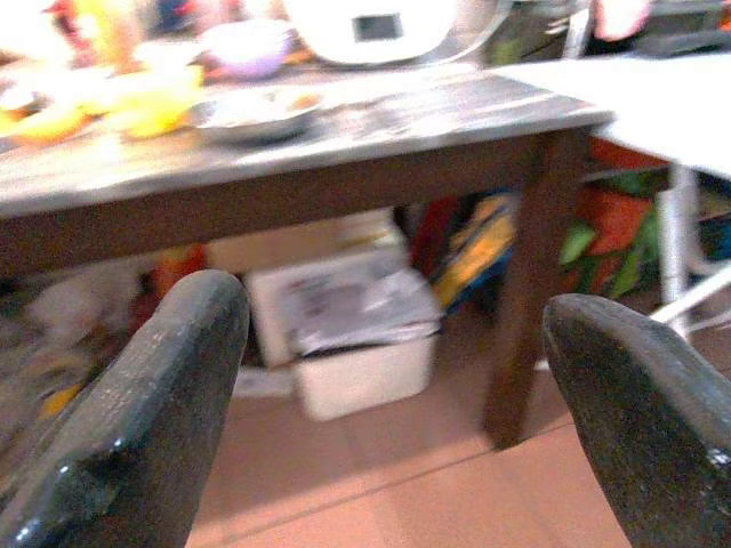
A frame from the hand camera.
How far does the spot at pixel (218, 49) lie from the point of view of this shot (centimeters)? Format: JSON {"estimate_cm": 78.7}
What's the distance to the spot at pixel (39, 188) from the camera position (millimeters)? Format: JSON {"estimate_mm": 445}
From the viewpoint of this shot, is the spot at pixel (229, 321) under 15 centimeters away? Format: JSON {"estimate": true}
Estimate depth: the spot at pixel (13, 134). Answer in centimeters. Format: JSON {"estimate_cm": 56.7}
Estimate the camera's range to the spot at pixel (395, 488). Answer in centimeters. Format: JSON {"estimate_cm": 93.1}
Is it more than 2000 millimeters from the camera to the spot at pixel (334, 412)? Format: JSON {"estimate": false}
